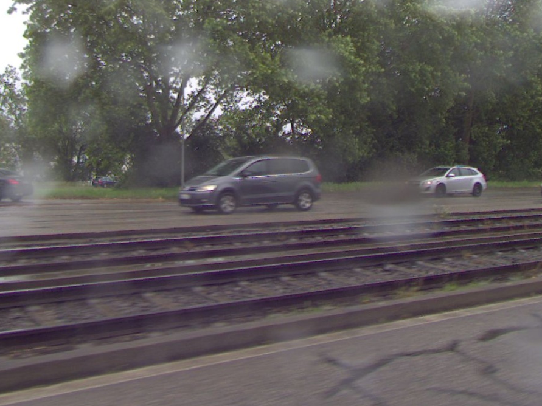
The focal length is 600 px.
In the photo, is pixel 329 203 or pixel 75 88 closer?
pixel 329 203

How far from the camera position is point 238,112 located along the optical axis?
150ft

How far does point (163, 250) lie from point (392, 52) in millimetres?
36117

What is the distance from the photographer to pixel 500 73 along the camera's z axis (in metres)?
44.2

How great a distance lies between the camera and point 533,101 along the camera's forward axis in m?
45.8

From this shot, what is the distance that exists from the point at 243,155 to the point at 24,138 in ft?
159

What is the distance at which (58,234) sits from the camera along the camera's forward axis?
10.2m

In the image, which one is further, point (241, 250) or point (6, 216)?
point (6, 216)

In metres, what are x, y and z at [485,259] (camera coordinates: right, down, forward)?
(3.25, 0.81, 9.82)

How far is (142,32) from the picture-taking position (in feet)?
90.9

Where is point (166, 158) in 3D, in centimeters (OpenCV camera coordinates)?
(-600, -244, 3393)

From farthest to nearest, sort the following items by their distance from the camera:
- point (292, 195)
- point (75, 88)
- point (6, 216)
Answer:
point (75, 88) > point (292, 195) > point (6, 216)

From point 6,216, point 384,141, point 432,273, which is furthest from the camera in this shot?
point 384,141

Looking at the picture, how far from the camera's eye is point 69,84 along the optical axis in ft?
97.2

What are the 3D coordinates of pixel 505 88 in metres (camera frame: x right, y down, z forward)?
(16.04, -7.68, 43.20)

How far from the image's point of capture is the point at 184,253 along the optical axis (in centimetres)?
915

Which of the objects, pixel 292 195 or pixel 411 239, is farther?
pixel 292 195

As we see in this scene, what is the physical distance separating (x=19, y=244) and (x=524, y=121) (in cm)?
4882

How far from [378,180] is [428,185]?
5897 millimetres

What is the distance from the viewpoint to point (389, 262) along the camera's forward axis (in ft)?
29.9

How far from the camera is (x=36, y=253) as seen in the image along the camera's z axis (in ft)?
29.8

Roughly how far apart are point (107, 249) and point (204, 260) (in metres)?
2.35

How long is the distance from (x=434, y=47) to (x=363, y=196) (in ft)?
53.1
